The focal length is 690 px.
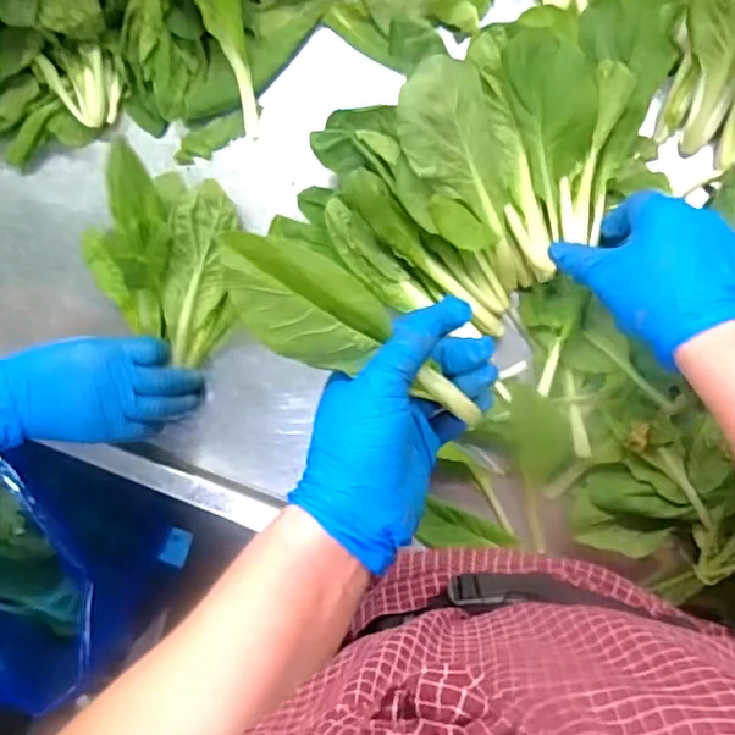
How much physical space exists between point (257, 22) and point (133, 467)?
364mm

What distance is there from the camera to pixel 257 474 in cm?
53.3

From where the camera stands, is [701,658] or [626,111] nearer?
[701,658]

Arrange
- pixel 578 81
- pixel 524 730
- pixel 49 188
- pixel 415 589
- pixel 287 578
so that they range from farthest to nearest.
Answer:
pixel 49 188, pixel 578 81, pixel 415 589, pixel 287 578, pixel 524 730

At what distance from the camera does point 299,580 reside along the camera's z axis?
1.037 ft

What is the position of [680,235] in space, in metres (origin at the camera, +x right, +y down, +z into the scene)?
(0.176, -0.074, 0.388)

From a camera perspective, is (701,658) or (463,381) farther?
(463,381)

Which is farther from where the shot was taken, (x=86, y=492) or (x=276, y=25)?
(x=86, y=492)

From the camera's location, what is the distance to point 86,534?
777 mm

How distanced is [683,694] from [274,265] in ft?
0.824

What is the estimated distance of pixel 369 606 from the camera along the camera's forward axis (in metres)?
0.396

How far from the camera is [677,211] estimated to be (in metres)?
0.402

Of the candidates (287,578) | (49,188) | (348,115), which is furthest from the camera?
(49,188)

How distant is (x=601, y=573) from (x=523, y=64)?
1.075ft

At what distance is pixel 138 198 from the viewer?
50.8 cm

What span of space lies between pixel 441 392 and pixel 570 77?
0.228m

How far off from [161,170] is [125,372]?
0.588 ft

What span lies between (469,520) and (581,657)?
0.232 metres

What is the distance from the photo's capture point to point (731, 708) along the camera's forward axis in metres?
0.207

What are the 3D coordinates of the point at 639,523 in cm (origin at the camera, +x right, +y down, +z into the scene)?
(18.4, 10.6, 46.7)

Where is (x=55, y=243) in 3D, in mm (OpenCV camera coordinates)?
(-267, -106, 592)

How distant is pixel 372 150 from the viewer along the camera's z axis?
0.492 m

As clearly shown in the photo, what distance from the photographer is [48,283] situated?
0.595 meters
